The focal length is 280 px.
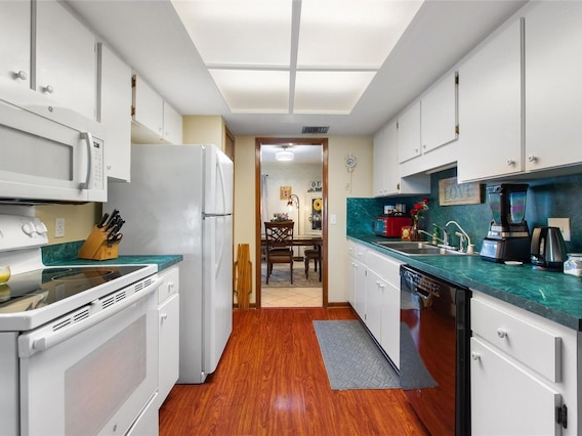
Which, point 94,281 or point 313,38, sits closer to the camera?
point 94,281

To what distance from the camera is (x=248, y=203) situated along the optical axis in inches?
139

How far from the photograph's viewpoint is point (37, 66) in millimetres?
1182

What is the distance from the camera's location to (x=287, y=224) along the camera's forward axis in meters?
4.90

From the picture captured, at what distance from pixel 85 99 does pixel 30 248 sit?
0.78 m

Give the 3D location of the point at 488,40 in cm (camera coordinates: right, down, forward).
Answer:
(108, -97, 150)

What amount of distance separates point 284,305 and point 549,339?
10.2 ft

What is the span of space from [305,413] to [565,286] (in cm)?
148

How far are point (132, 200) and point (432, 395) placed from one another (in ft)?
7.07

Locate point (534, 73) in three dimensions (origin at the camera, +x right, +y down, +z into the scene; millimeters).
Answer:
(1092, -650, 1226)

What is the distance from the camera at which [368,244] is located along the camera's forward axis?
2.62 metres

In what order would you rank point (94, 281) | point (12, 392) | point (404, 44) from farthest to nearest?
point (404, 44) → point (94, 281) → point (12, 392)

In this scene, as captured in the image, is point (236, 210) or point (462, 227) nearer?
point (462, 227)

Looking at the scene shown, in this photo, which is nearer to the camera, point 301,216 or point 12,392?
point 12,392

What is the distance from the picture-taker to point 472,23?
144 centimetres

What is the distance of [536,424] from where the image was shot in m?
0.86

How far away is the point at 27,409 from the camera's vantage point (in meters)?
0.76

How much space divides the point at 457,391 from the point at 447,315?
32 centimetres

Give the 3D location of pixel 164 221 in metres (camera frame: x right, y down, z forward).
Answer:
(-0.89, 0.02, 1.98)

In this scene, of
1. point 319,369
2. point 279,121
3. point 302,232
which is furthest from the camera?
point 302,232

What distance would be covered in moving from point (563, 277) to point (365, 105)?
6.49 ft

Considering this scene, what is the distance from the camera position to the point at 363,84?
7.82 feet

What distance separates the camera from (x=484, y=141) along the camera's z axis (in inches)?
60.5
